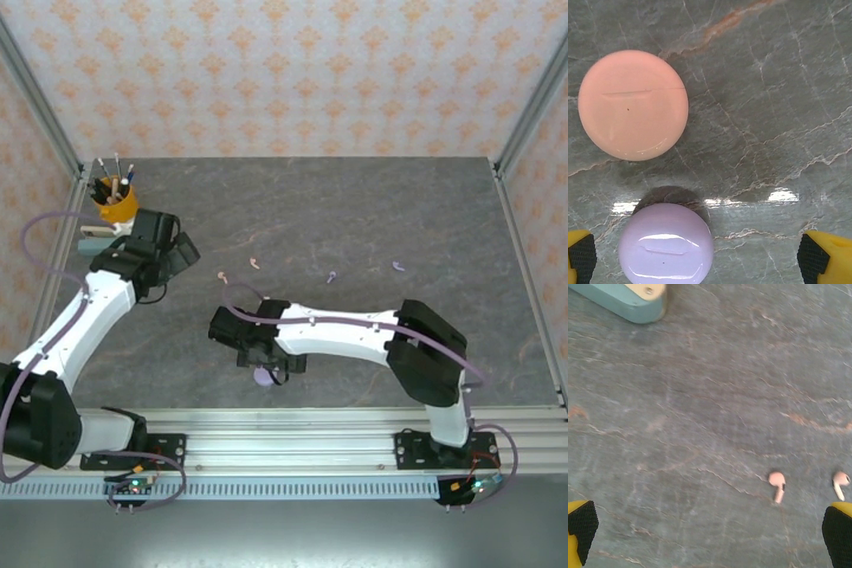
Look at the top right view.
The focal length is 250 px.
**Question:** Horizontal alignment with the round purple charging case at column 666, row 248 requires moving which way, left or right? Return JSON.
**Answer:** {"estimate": "left"}

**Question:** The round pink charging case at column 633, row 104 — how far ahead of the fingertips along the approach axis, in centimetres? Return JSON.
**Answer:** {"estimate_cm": 3.3}

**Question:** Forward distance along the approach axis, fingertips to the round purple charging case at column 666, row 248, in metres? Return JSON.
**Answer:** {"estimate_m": 0.019}

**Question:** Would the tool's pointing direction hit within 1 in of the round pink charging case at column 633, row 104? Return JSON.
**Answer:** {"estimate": false}

